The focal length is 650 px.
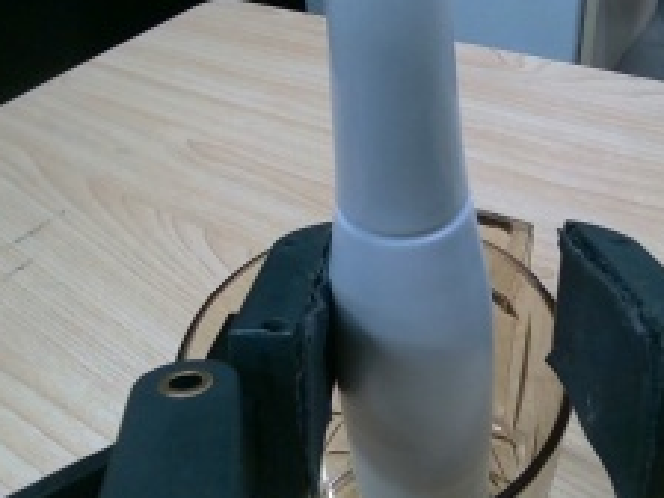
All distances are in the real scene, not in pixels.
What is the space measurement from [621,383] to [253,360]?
0.045 meters

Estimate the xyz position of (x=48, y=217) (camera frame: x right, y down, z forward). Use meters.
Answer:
(-0.147, -0.017, 0.352)

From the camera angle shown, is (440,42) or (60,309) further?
(60,309)

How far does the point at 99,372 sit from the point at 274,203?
4.57 inches

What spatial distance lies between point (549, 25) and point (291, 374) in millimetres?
1376

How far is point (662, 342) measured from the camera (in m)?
0.069

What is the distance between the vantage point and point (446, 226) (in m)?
0.078

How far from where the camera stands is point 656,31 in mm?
1547

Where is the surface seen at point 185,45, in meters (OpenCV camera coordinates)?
(-0.110, -0.155, 0.499)

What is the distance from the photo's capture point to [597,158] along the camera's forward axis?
321 mm

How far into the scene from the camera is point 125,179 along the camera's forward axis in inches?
14.54

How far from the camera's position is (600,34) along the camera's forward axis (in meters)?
1.281

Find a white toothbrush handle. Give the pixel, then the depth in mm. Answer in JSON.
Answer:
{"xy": [398, 176], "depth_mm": 74}

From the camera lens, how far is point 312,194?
0.333 m

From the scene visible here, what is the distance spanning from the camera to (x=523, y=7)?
1291 mm

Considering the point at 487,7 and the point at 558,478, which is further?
the point at 487,7

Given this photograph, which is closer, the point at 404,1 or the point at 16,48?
the point at 404,1

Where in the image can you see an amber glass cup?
(214,309)

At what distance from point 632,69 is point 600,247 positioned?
1540 millimetres
